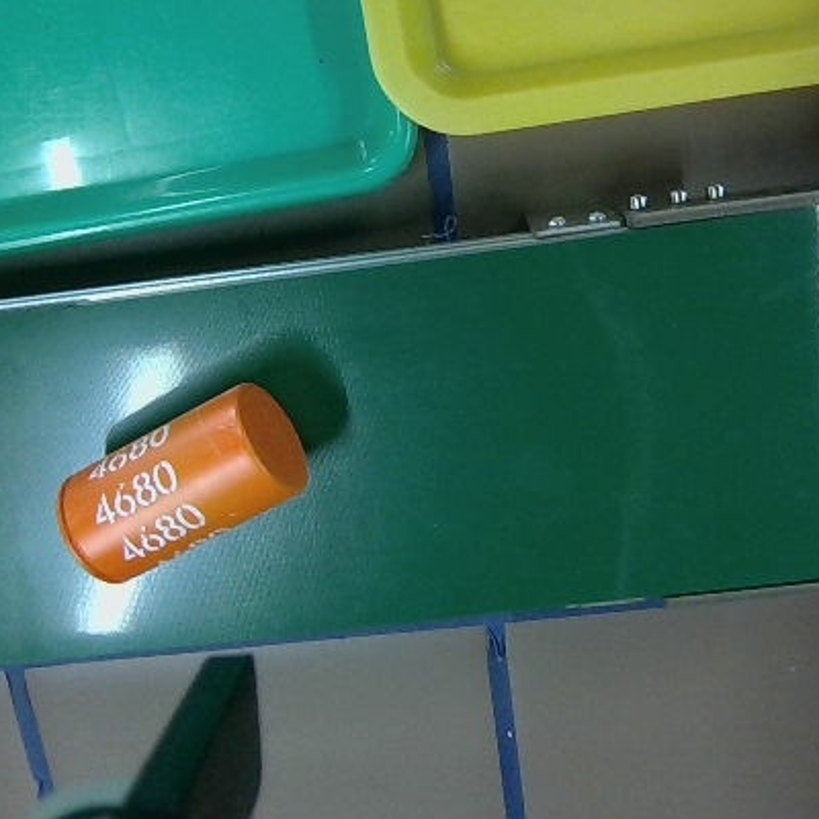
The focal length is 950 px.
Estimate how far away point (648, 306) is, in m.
0.354
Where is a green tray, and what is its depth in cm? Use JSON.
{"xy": [592, 418], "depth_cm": 36.6}
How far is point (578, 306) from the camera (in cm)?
35.5
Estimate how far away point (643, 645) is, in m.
0.468
